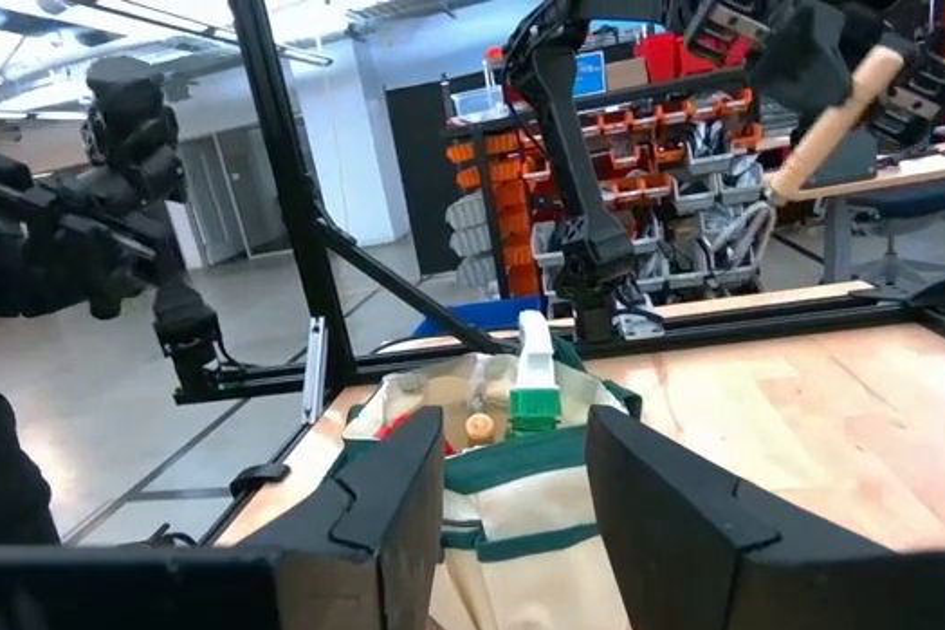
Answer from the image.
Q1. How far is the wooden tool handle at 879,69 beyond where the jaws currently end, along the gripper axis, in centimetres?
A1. 28.7 centimetres

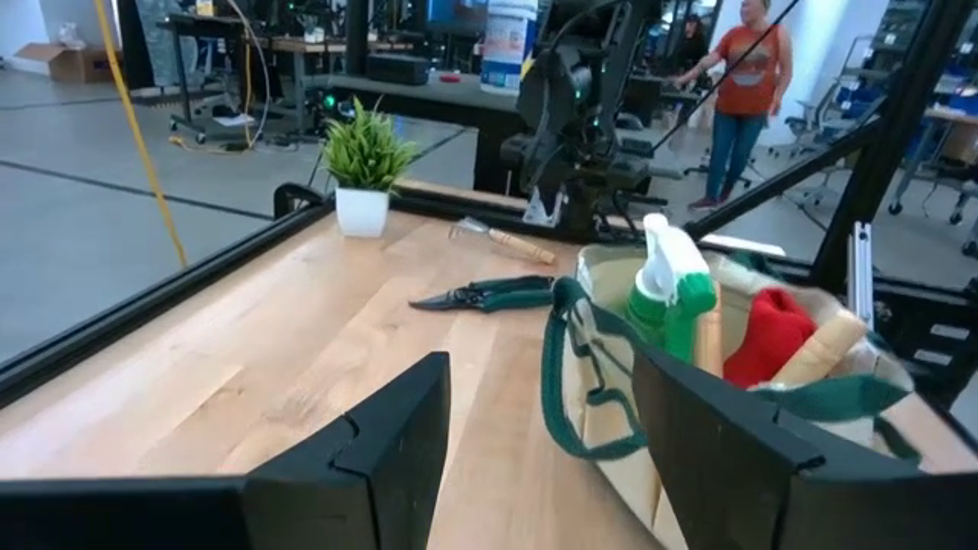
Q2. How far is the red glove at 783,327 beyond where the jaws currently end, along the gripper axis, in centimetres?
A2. 16.4 centimetres

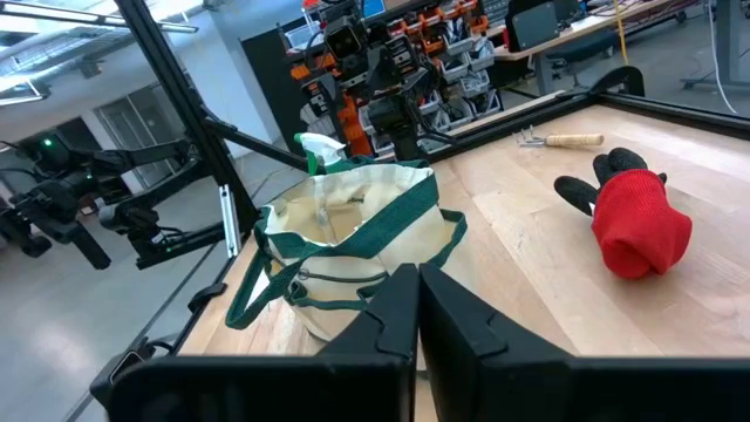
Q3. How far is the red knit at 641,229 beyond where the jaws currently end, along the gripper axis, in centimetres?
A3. 16.3 centimetres

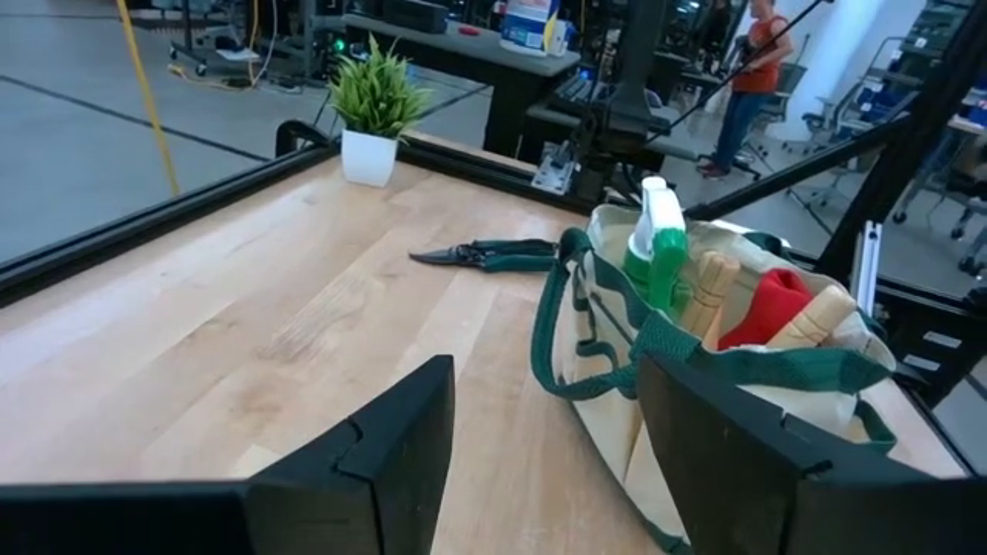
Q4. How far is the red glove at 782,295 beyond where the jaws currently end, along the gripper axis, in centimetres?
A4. 17.8 centimetres

